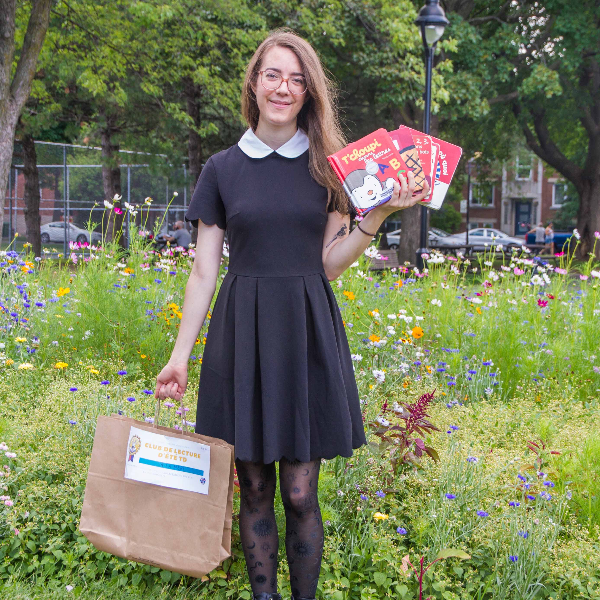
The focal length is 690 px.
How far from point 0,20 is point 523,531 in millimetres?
11064

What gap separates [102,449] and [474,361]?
9.51 ft

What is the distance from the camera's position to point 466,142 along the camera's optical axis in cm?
2171

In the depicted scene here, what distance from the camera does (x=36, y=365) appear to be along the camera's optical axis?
451cm

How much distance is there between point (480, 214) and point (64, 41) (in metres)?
42.3

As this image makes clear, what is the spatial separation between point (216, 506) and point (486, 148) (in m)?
22.5

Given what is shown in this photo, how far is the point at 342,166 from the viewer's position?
7.03 ft

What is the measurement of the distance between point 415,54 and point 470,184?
23151 millimetres

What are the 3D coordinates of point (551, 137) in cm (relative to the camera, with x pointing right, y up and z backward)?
(931, 601, -2585)

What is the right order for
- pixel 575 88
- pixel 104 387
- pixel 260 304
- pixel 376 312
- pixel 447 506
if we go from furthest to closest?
pixel 575 88 > pixel 376 312 > pixel 104 387 > pixel 447 506 > pixel 260 304

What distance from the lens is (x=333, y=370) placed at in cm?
224

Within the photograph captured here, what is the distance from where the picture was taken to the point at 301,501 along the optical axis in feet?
7.37

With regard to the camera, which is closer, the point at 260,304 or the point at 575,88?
the point at 260,304

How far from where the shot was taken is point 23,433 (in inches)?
131

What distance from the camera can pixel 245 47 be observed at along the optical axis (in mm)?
13488

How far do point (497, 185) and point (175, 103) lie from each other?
23.0 metres

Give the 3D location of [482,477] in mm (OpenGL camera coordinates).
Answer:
(785, -763, -2945)

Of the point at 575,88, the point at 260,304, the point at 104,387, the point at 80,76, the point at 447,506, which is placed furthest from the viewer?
the point at 575,88

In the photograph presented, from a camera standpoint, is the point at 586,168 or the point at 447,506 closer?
the point at 447,506

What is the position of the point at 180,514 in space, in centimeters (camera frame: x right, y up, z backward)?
(-40, -72, -226)

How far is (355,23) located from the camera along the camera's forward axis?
544 inches

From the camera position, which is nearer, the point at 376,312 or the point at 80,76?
the point at 376,312

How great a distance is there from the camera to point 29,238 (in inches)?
691
